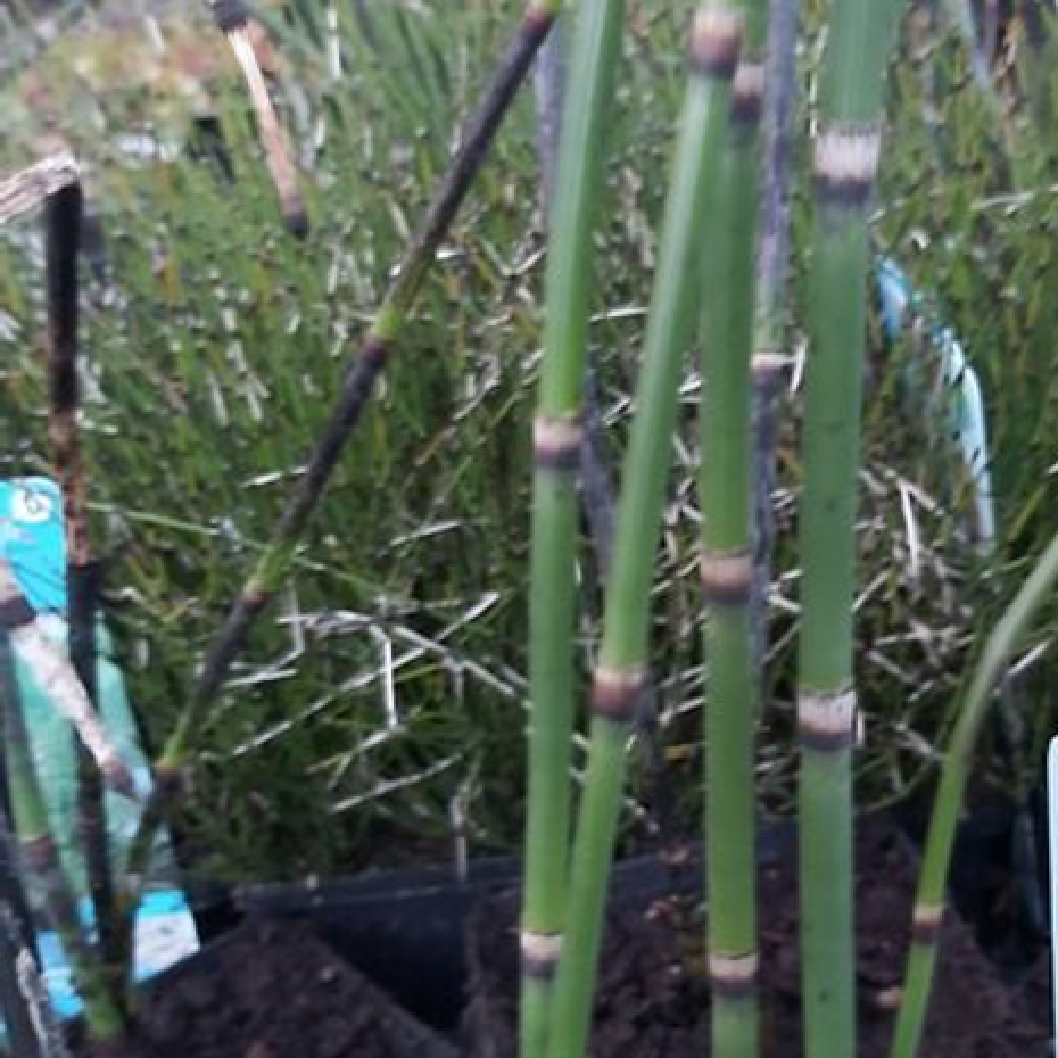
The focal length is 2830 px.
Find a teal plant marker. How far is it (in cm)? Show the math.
Position in the image: (949, 383)
Edges: (890, 260), (995, 538)
Size in the image = sqrt((995 - 890)^2 + (538 - 260)^2) = 297 px
Actual size: about 5.8 cm
Depth = focal length * actual size / size in the image = 2830 * 5.8 / 297 = 55.3 cm
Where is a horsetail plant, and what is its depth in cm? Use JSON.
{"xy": [726, 726], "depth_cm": 35.5}
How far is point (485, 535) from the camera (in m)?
0.57
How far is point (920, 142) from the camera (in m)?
0.62
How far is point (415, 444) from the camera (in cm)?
58.9
